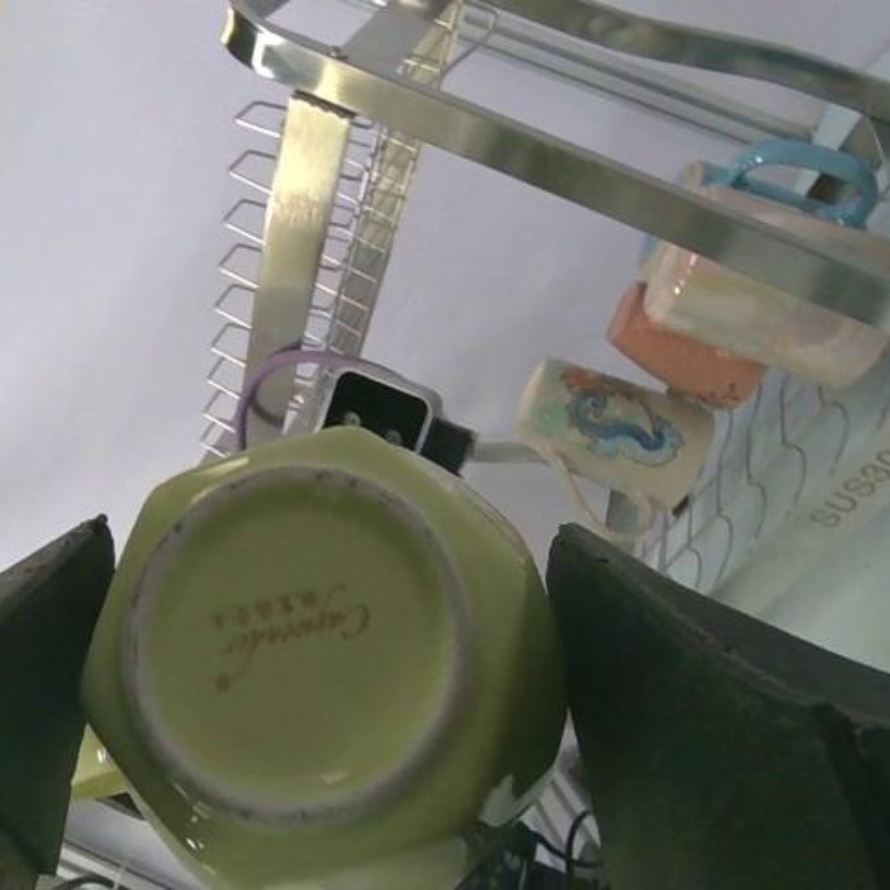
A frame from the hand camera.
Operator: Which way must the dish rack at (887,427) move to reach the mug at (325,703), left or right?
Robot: left
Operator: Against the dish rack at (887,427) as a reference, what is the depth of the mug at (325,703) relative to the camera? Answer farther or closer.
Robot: closer
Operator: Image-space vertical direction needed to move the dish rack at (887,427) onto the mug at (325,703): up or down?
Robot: down
